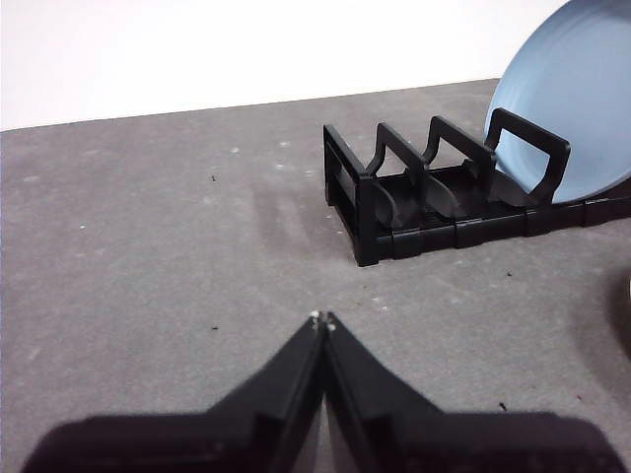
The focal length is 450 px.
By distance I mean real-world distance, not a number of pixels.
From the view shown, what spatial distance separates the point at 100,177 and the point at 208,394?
36.6cm

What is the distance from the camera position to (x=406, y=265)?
0.36m

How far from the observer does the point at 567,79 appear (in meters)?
0.43

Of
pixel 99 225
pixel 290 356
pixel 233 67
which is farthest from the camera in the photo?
pixel 233 67

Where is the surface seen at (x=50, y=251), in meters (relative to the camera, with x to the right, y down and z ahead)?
(-0.237, 0.013, 0.391)

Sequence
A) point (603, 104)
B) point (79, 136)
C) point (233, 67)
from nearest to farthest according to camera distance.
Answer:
point (603, 104) < point (79, 136) < point (233, 67)

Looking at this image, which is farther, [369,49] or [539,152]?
[369,49]

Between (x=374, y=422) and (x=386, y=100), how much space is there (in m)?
0.74

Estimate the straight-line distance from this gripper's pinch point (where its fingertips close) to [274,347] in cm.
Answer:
16.3

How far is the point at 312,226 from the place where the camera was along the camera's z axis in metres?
0.41

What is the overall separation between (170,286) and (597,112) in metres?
0.39

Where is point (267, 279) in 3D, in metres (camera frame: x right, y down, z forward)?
(-0.043, 0.033, 0.348)

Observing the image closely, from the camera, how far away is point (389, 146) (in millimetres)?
405

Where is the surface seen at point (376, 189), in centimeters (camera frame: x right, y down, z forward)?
(4.9, -4.4, 41.5)

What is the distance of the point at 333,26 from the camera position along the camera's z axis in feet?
2.43

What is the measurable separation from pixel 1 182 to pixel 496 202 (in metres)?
0.55

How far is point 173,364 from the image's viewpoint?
0.28 meters

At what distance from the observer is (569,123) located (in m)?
0.41

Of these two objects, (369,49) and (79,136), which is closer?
(79,136)

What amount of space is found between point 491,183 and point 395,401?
0.31 m

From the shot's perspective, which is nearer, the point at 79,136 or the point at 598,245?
the point at 598,245

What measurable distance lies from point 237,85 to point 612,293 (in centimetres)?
62.9

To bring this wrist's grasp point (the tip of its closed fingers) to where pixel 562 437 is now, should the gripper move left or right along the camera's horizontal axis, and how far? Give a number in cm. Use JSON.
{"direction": "right", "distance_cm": 2.8}

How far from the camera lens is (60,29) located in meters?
0.65

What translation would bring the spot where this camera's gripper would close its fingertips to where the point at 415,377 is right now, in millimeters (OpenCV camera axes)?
(54, 56, 130)

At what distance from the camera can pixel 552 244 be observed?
0.37 metres

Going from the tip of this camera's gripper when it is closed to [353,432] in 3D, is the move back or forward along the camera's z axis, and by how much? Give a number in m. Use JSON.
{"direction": "back", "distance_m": 0.053}
